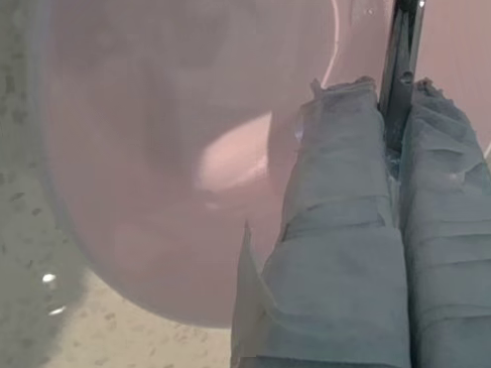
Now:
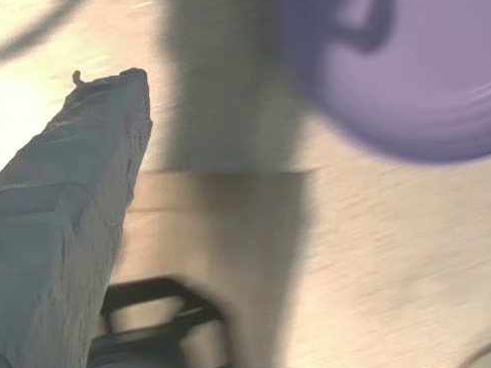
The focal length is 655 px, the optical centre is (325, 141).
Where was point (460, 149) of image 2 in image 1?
out of view
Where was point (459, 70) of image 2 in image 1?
out of view
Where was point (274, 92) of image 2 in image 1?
out of view
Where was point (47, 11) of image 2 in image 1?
out of view
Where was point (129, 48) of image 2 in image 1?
out of view
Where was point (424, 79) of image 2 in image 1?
out of view
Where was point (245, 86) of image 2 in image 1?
out of view
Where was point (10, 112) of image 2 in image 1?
out of view
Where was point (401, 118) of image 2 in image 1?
out of view
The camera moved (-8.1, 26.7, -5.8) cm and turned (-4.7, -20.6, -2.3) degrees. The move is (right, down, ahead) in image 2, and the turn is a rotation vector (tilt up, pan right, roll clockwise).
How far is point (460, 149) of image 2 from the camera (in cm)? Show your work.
Match in image 1: out of view, so can't triangulate
Estimated depth ≈ 33.7 cm
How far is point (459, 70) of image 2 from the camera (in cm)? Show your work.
Match in image 1: out of view, so can't triangulate
Estimated depth ≈ 33.8 cm
